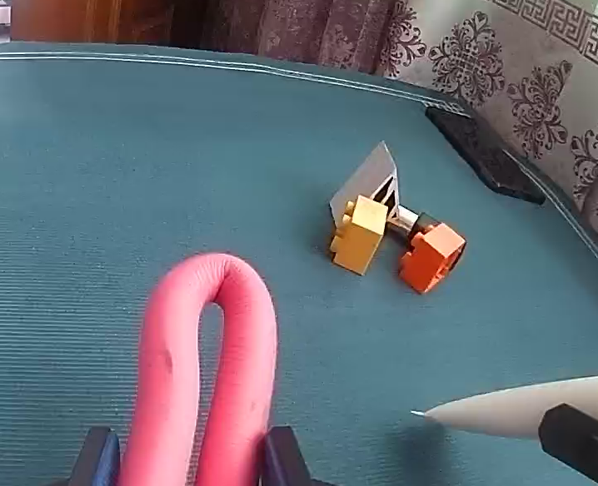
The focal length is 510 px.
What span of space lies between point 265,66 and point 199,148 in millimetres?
232

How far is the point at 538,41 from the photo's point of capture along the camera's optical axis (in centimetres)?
53.0

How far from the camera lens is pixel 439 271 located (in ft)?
0.985

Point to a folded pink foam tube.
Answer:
(198, 433)

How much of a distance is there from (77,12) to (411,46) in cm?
42.3

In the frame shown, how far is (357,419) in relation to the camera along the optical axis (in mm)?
218

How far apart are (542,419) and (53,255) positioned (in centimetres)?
23.2

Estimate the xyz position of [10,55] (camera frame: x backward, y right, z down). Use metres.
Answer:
(-0.426, -0.270, -0.197)

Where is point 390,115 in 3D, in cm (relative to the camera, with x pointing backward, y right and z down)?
(-54.2, 10.2, -13.9)

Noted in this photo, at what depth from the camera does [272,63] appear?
1.856ft

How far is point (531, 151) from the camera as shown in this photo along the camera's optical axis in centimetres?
55.5

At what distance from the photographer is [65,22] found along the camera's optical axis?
562 mm

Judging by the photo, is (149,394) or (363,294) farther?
(363,294)

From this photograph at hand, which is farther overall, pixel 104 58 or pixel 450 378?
pixel 104 58

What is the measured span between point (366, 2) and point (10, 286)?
0.579m

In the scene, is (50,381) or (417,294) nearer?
(50,381)

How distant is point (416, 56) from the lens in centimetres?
60.5

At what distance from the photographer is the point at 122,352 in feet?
0.675
